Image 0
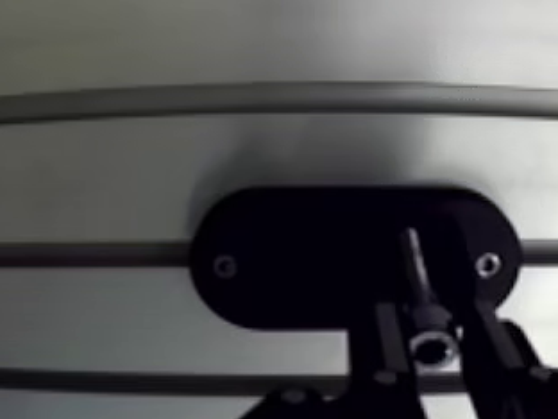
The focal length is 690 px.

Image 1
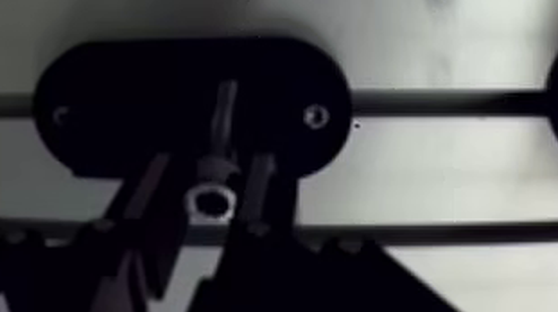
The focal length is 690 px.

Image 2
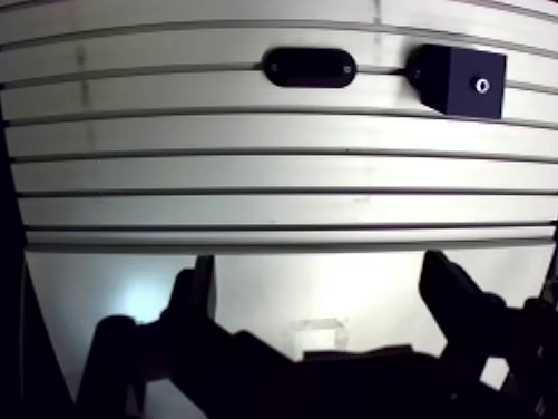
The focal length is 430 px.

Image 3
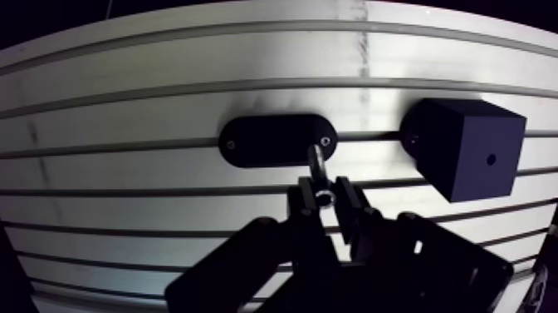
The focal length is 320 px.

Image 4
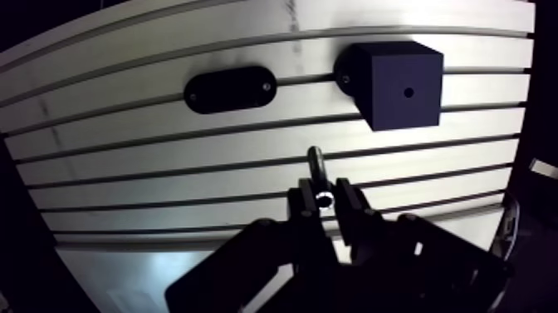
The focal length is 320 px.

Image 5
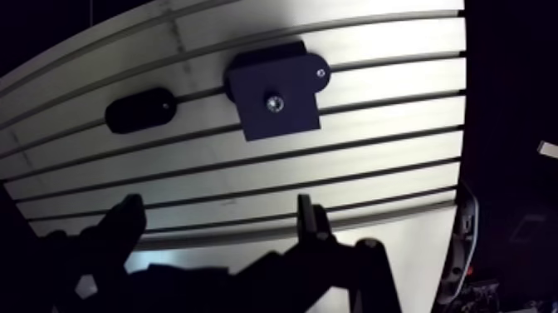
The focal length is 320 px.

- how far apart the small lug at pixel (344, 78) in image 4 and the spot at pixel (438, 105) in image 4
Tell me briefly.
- I'd say 10.5 centimeters.
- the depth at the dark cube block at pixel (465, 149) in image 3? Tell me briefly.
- 21.5 centimeters.
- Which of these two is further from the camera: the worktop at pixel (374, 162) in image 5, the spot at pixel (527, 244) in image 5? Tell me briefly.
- The spot at pixel (527, 244) in image 5 lies farther out.
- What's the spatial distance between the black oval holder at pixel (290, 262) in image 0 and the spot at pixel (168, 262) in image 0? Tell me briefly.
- Roughly 4.4 centimeters in a straight line.
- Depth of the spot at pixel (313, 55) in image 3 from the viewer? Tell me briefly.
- Roughly 25.9 centimeters.
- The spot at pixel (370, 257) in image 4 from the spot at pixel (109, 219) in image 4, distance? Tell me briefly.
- Straight line: 45.2 centimeters.
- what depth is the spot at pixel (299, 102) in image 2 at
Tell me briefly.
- The spot at pixel (299, 102) in image 2 sits about 48.2 centimeters away.
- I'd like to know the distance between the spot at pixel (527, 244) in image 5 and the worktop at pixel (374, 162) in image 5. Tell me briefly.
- Around 246.8 centimeters.
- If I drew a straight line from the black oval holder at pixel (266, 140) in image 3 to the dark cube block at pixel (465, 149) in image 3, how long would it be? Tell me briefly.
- They're about 16.6 centimeters apart.
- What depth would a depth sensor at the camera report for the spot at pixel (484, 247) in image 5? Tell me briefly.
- I'd say 187.4 centimeters.
